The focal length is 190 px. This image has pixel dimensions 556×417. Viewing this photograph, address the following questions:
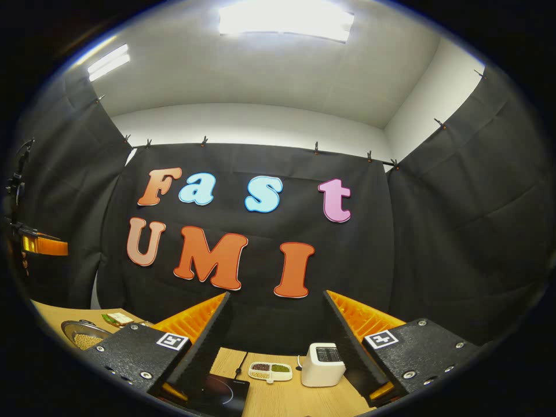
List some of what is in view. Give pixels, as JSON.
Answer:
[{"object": "white appliance", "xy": [322, 365]}, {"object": "sandwich", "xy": [117, 318]}, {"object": "pot", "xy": [83, 337]}, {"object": "cooktop", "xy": [224, 394]}, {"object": "small divided dish", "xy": [270, 372]}]

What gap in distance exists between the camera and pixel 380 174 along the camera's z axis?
0.864 meters

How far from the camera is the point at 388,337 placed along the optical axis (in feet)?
0.175

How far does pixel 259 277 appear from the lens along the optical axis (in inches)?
25.60

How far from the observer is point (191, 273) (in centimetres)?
65.0

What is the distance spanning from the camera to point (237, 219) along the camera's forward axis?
0.728m

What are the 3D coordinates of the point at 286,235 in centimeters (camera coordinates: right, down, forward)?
(3.5, 11.3, 71.1)

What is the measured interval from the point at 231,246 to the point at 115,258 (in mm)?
685

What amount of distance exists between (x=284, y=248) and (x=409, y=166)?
79.0 cm

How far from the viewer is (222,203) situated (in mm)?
762

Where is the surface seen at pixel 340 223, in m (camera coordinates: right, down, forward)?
(0.252, 0.065, 0.742)

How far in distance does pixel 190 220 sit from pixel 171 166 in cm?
37.5

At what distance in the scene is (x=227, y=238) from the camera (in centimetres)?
69.9

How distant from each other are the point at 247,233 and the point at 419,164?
2.930ft

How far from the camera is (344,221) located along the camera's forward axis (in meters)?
0.746
